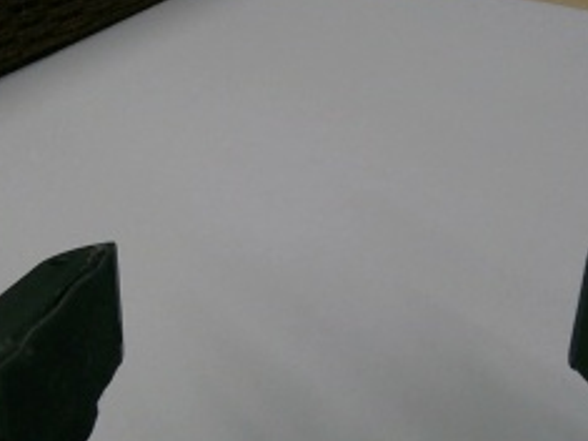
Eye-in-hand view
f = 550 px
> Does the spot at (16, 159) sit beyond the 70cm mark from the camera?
No.
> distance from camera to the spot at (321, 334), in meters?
0.203m.
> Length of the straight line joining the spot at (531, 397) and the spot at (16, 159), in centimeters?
28.4cm.
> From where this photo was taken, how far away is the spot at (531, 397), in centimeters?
17.7cm.
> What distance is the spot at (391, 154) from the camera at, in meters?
0.278m.
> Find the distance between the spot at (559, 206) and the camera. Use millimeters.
239mm.
